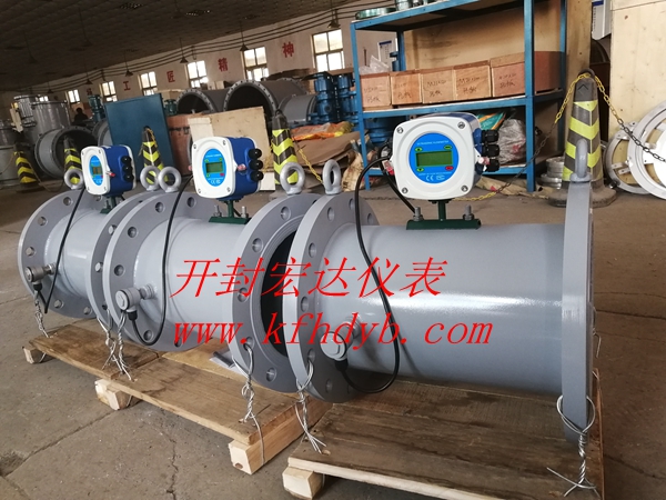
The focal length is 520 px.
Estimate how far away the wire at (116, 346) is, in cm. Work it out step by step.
Edges: (122, 312), (129, 380)
True size: about 17.8 cm
Size in pixels = sqrt((129 - 122)^2 + (380 - 312)^2) = 68 px
Distance = focal length * true size / size in pixels = 520 * 17.8 / 68 = 136.1 cm
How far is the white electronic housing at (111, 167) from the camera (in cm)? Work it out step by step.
Edges: (82, 170), (134, 170)
True size: about 16.1 cm
Size in pixels = 134 - 82 = 52 px
Distance = focal length * true size / size in pixels = 520 * 16.1 / 52 = 161.0 cm
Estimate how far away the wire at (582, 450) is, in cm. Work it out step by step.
Edges: (561, 395), (566, 496)
True size: about 15.4 cm
Size in pixels = sqrt((566 - 561)^2 + (496 - 395)^2) = 101 px
Distance = focal length * true size / size in pixels = 520 * 15.4 / 101 = 79.3 cm
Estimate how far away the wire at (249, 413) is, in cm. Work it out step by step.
Edges: (245, 343), (260, 466)
True size: about 22.8 cm
Size in pixels = sqrt((260 - 245)^2 + (466 - 343)^2) = 124 px
Distance = focal length * true size / size in pixels = 520 * 22.8 / 124 = 95.6 cm
